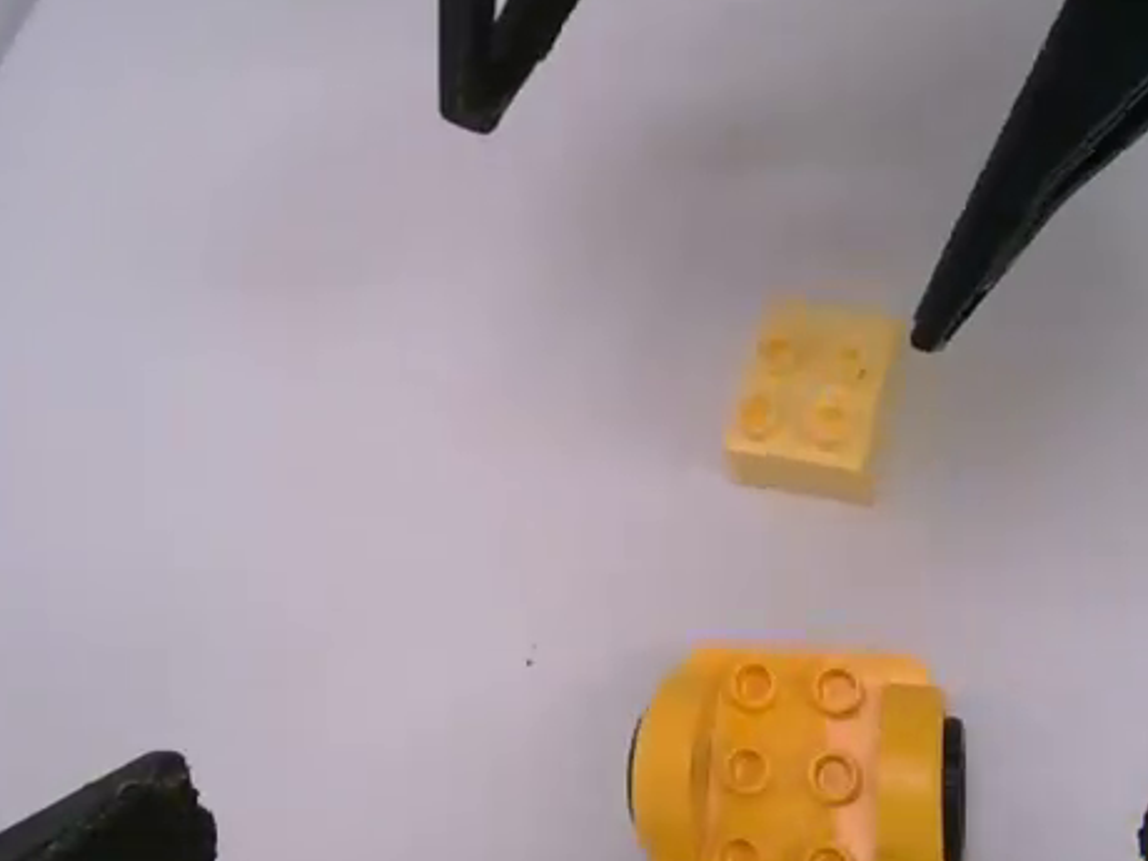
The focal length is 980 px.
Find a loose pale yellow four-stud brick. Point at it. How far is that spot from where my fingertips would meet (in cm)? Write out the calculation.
Where the fingertips would meet: at (672, 812), depth ≈ 9.5 cm
Loose pale yellow four-stud brick: at (809, 420), depth ≈ 21.0 cm
Forward = object depth - fingertip depth = 21.0 - 9.5 = 11.5 cm
Right of the fingertips ≈ 3.0 cm
Down from the fingertips ≈ -4.3 cm
Total distance = sqrt(forward^2 + right^2 + down^2) = sqrt(11.5^2 + 3.0^2 + (-4.3)^2) = 12.6 cm
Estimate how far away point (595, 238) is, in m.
0.281
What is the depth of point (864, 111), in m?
0.273
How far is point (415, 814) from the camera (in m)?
0.220
